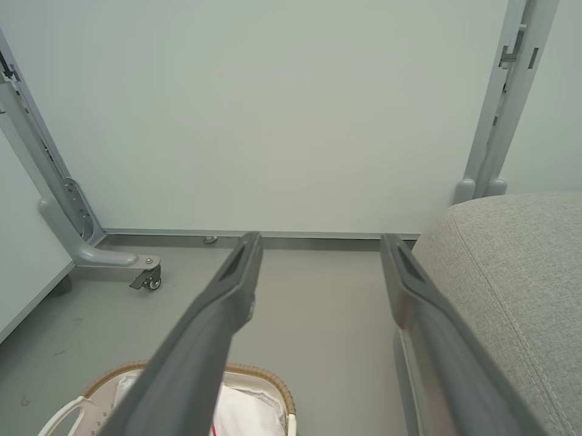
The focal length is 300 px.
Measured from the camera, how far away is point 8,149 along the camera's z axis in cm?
59.1

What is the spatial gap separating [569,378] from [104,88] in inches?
32.95

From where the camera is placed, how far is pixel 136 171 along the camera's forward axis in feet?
2.45

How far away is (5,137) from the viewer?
584mm

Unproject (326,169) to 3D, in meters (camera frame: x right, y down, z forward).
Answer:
(0.081, -0.110, 0.678)

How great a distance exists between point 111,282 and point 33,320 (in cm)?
17.9

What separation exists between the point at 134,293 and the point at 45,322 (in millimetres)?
199

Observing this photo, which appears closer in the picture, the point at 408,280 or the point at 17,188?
the point at 408,280

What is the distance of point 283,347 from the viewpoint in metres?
0.60

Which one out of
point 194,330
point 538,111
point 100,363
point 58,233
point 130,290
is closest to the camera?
point 194,330

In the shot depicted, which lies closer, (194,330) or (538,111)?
(194,330)

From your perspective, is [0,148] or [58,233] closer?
[0,148]

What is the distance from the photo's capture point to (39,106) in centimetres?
67.6

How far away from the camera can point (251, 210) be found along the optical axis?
2.522ft

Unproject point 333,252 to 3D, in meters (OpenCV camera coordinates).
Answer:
(0.120, 0.098, 0.826)

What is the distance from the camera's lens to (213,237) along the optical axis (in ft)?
2.97

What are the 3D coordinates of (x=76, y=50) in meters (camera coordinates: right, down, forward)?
(-0.426, -0.334, 0.598)

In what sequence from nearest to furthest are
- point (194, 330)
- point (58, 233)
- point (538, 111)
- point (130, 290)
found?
point (194, 330) < point (538, 111) < point (58, 233) < point (130, 290)

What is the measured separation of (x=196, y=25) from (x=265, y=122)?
0.21 metres

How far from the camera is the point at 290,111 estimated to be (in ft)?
2.02

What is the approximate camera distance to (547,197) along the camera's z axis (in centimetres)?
36.1

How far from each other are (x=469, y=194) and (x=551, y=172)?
0.589ft

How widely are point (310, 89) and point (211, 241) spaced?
0.53 m
